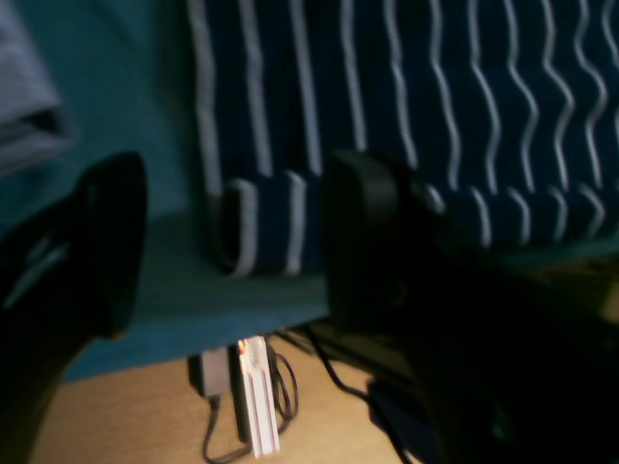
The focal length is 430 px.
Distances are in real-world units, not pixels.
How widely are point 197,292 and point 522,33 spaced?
23.5 cm

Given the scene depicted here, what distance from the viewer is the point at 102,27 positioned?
0.556 feet

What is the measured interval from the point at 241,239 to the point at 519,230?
16.5cm

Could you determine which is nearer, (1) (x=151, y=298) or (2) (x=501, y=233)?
(1) (x=151, y=298)

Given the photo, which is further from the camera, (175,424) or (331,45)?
(175,424)

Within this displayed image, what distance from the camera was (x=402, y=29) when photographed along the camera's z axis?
8.92 inches

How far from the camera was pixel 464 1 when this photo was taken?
9.66 inches

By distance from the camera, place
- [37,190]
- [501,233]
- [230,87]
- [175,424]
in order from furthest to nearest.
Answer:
[175,424] > [501,233] > [230,87] > [37,190]

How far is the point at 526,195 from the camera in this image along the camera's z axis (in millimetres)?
264

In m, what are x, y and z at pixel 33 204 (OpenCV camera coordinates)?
(-0.109, -0.011, 0.157)

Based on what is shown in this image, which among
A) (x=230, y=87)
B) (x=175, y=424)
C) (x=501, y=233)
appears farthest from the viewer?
(x=175, y=424)

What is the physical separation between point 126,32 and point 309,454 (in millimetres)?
1104

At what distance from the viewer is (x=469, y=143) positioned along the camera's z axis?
0.246 meters

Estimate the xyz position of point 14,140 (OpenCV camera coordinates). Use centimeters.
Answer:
(-10.8, -3.3, 14.4)

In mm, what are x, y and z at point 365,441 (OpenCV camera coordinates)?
(137, 534, 1148)

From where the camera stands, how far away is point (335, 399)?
111.1 centimetres

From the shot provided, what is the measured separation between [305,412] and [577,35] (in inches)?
38.74

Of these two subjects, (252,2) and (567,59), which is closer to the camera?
(252,2)

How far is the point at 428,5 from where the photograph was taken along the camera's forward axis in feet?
0.767

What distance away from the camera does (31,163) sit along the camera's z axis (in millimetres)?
150

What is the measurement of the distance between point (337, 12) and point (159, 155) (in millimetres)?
112

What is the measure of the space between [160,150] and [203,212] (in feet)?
0.107

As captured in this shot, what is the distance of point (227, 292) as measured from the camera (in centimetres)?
19.9
